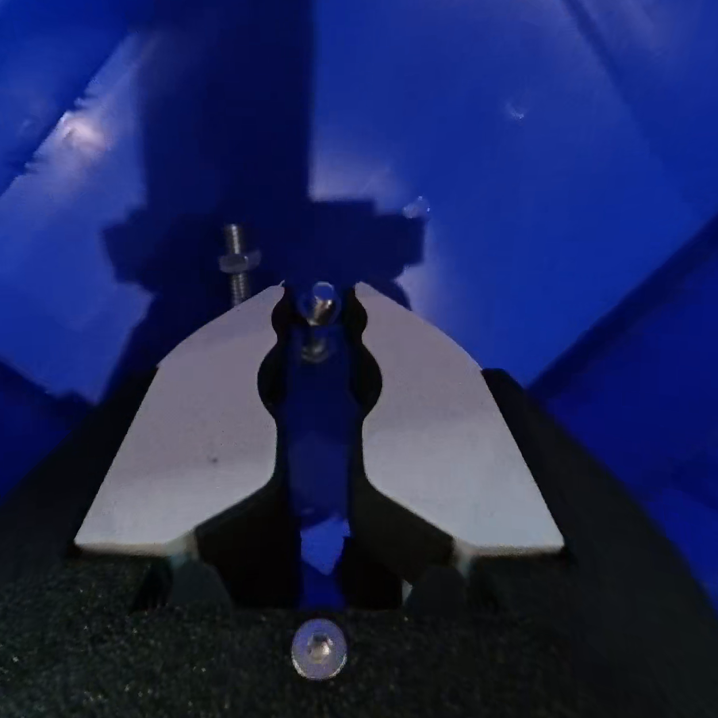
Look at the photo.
As for the surface at (335,428) and the surface at (618,502), the farther away is the surface at (335,428).
The distance from the camera to the surface at (262,242) is 144 mm.
Going straight from the surface at (371,492) to the surface at (158,544) covers 31 mm.
In this image, the surface at (703,414) is behind the surface at (158,544) by roughly 85 mm.
